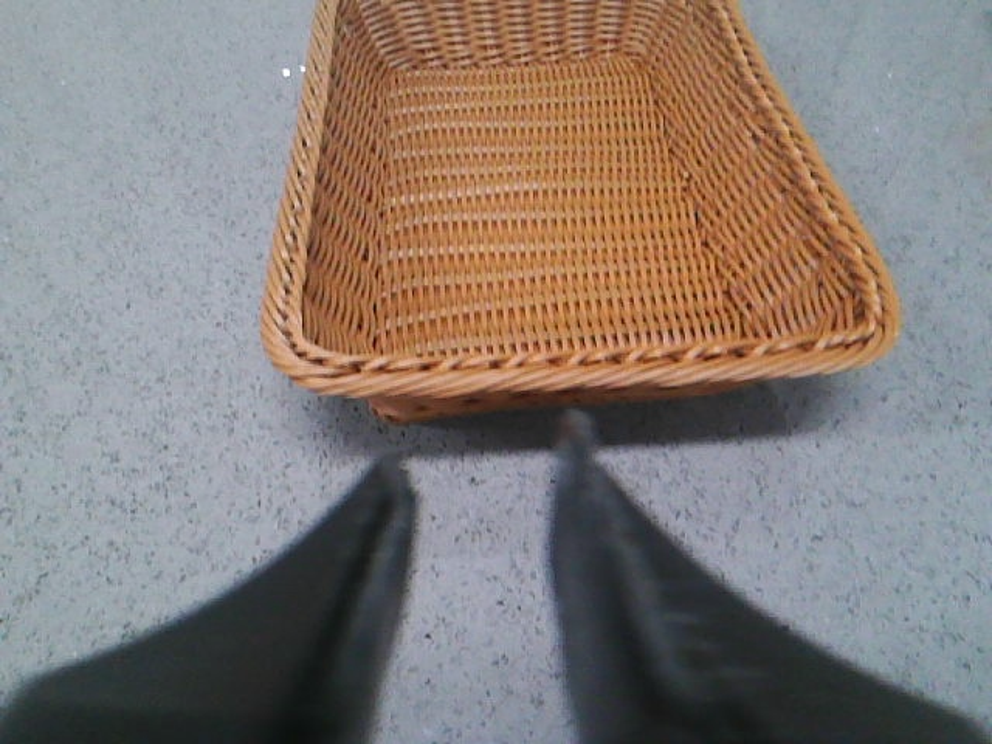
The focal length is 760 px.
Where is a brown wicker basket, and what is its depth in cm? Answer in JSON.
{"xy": [572, 203], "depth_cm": 41.3}
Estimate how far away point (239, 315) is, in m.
0.377
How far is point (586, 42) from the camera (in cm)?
51.2
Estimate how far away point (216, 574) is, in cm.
28.8
